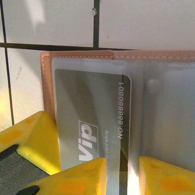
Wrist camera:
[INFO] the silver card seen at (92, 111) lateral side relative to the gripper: Left.
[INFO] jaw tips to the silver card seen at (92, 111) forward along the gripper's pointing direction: 0.6 inches.
